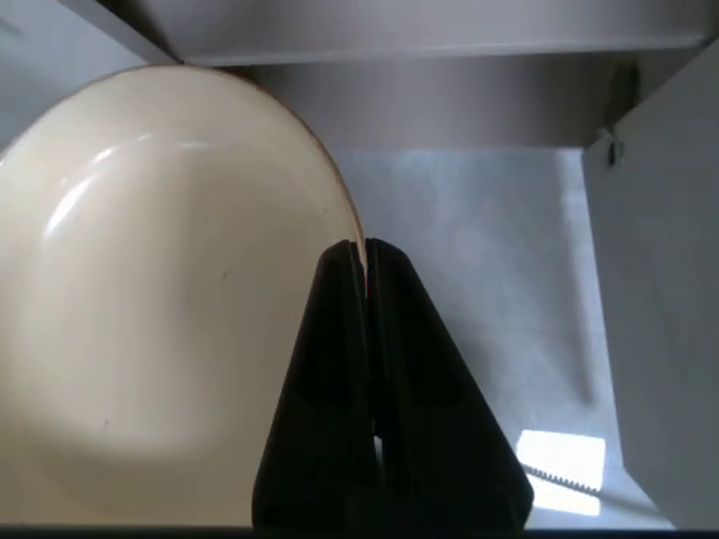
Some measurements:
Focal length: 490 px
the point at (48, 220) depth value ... 17.2 centimetres
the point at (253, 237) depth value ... 16.6 centimetres
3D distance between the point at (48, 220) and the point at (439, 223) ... 60.7 centimetres
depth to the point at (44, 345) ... 16.9 centimetres
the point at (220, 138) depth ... 16.5 centimetres
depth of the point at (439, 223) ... 73.1 centimetres
